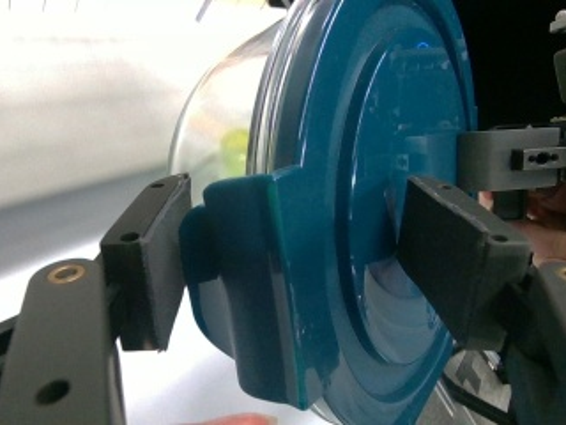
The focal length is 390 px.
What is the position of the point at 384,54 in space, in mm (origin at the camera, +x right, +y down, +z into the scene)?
(29, -45, 110)

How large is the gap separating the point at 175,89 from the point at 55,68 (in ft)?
0.34

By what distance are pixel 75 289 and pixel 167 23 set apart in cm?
41.0

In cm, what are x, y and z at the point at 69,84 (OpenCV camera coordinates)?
(-17.0, -10.2, 29.9)

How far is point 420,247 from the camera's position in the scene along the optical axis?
101mm

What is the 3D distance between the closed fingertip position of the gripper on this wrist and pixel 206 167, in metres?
0.03

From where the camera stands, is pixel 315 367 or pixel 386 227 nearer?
pixel 315 367

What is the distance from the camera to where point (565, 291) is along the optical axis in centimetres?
6.4

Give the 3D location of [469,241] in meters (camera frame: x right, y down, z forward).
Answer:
(0.038, 0.006, 0.079)

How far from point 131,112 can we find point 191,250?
0.27 meters

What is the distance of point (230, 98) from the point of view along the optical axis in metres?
0.12

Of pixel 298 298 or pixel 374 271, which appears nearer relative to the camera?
pixel 298 298

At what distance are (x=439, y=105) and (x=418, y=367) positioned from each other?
0.340 feet

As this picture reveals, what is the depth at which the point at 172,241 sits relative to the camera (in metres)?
0.09

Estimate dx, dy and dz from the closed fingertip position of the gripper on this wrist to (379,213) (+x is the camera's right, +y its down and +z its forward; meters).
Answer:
(0.026, 0.005, 0.002)

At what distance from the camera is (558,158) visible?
0.571 ft

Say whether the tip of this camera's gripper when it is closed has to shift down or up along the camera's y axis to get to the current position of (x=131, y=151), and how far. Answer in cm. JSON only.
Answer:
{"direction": "up", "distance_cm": 4.5}

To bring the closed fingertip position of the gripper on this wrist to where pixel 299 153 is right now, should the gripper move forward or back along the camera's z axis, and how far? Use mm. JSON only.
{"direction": "back", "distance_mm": 25}

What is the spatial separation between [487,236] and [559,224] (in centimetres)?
18.5

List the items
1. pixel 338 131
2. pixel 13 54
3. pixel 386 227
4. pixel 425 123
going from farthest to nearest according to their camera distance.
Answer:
pixel 13 54 > pixel 425 123 > pixel 386 227 > pixel 338 131

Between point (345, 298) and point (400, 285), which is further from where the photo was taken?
point (400, 285)

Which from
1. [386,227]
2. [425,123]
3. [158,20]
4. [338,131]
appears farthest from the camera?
[158,20]

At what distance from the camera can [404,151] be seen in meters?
0.13

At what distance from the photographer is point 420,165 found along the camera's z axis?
14.4 centimetres

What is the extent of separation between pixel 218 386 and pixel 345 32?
258mm

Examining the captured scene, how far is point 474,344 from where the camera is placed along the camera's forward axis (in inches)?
3.27

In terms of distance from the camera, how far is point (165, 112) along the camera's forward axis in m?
0.35
